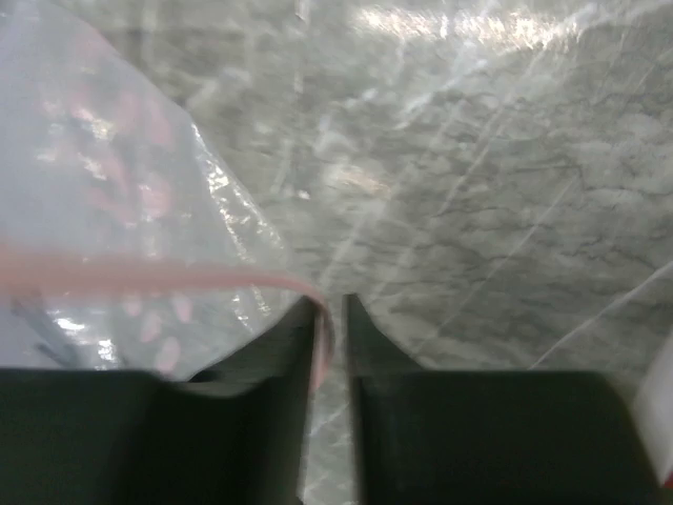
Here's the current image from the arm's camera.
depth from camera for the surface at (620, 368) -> 16.0 centimetres.
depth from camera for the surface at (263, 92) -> 21.9 centimetres.
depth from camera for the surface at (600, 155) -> 14.2 centimetres.
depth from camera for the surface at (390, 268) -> 20.8 centimetres.
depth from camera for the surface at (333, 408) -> 26.9 centimetres.
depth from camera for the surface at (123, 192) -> 33.4 centimetres.
